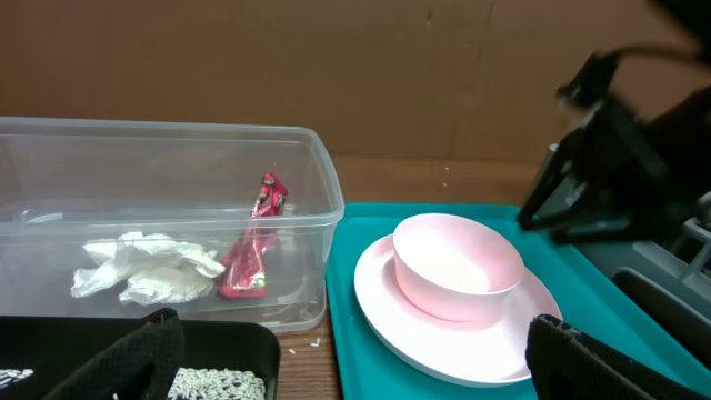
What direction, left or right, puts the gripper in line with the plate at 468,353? Pretty sure it's right.
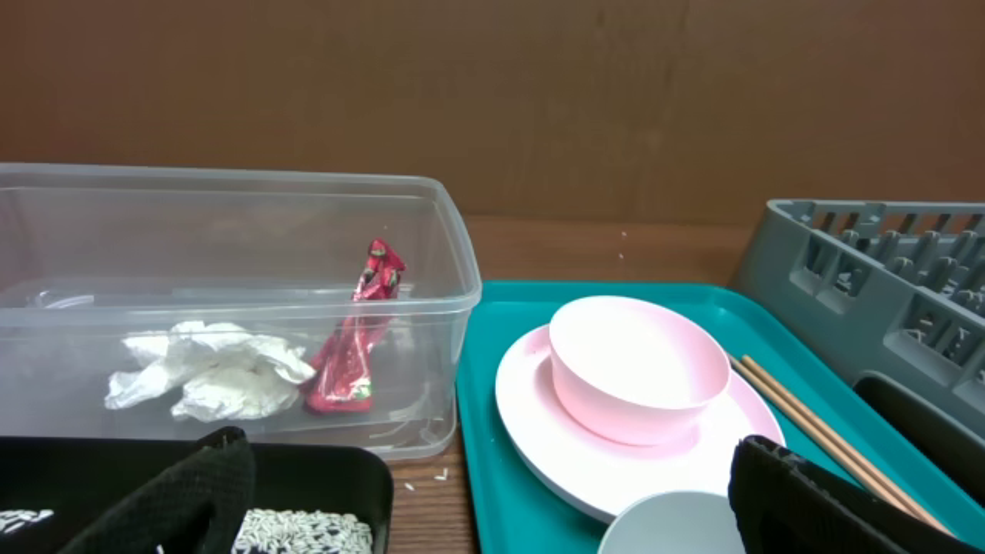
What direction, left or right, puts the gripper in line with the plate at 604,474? Pretty sure it's right.
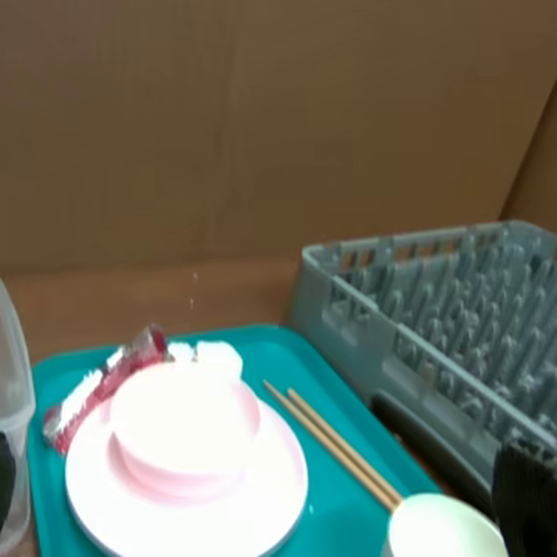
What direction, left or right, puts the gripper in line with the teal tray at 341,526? Pretty sure it's right.
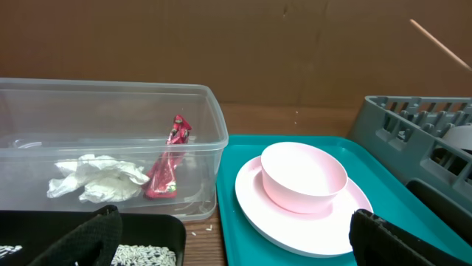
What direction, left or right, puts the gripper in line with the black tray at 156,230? Pretty sure it's left.
